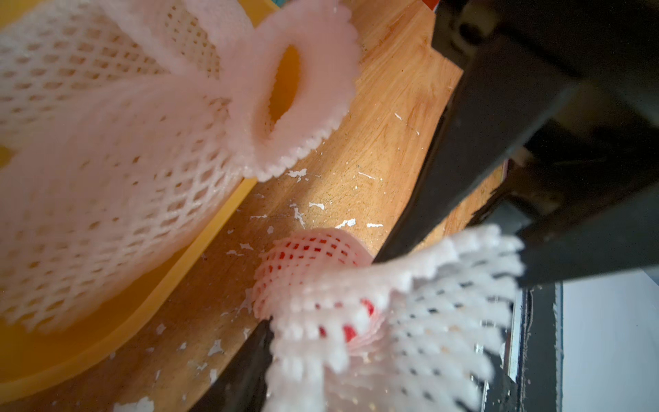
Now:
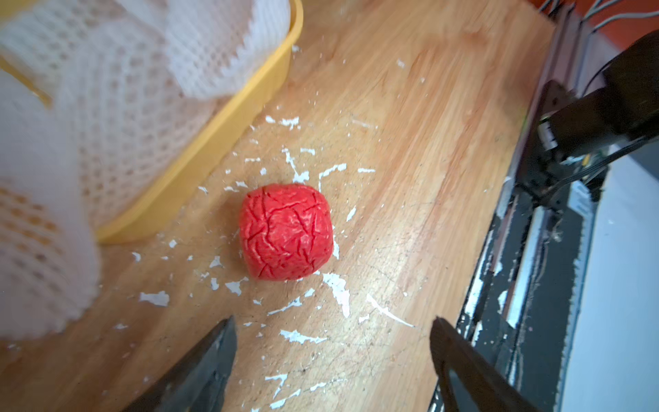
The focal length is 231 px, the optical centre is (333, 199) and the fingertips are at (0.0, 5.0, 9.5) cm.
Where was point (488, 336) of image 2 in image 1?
[495, 395]
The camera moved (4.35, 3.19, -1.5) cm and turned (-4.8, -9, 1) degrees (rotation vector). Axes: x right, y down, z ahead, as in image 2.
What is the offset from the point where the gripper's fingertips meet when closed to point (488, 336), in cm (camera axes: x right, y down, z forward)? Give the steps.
In image 1: (495, 395)
Lens distortion: small
Corrected for the turn = (495, 395) rotated by (4.8, 9, -1) degrees = (546, 383)
Parallax in x = 546 - 488 = 58 px
Pixels from centre = 546 - 333 = 213 px
Depth = (focal length · move right - pixels from centre · move ahead) / parallax = (231 · 4.35 - 213 · (-1.5)) / 58 = (1004.85 - (-319.5)) / 58 = 1324.35 / 58 = 22.8 cm
Right of the camera ≈ 15.3 cm
Down from the camera ≈ 12.7 cm
Offset = (right, down, depth) - fingertips = (15.3, 12.7, 22.8) - (0.0, 5.0, 9.5) = (15.3, 7.7, 13.3) cm
Between the fingers? no
